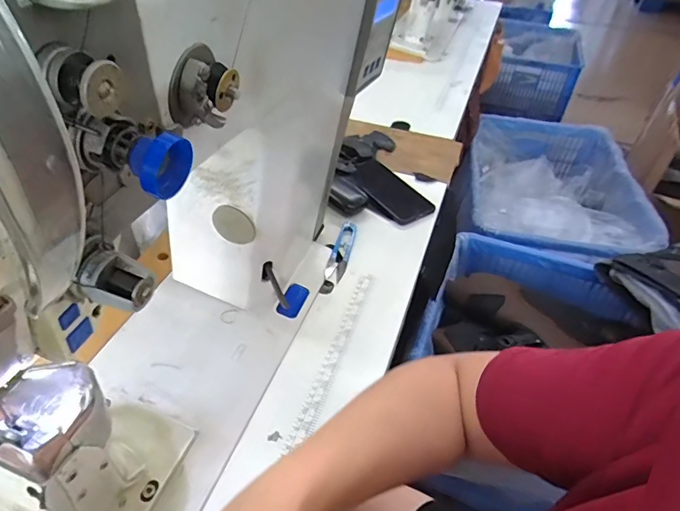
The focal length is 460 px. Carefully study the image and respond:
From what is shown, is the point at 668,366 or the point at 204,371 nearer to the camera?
the point at 668,366

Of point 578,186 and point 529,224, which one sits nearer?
point 529,224

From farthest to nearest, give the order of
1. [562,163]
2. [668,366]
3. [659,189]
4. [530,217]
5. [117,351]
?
[562,163] > [659,189] > [530,217] > [117,351] > [668,366]

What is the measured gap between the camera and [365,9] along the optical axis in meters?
0.411

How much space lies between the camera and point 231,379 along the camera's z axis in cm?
49.0

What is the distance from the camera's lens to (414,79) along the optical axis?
1253mm

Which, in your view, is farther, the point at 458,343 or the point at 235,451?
the point at 458,343

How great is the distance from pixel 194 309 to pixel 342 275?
197mm

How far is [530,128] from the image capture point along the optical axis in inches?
59.17

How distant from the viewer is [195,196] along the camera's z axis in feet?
1.477

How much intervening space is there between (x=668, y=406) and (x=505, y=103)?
2.300 metres

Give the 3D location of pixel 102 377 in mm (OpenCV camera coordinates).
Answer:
(-238, 122, 457)

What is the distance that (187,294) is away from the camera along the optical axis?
552 millimetres

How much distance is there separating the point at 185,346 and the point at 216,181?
0.196m

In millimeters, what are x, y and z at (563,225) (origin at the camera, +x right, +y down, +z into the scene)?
(542, -72, 1106)

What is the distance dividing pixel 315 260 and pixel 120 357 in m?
0.265

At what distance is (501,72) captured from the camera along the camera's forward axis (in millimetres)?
2177

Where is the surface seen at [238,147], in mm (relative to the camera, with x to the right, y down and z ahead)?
(-87, -92, 391)

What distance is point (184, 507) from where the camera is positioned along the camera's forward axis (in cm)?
40.0

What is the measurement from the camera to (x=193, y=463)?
0.429 m

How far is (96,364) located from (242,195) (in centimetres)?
23.2

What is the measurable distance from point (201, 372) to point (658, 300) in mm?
779

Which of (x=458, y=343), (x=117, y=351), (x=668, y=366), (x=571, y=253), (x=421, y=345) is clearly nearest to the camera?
(x=668, y=366)
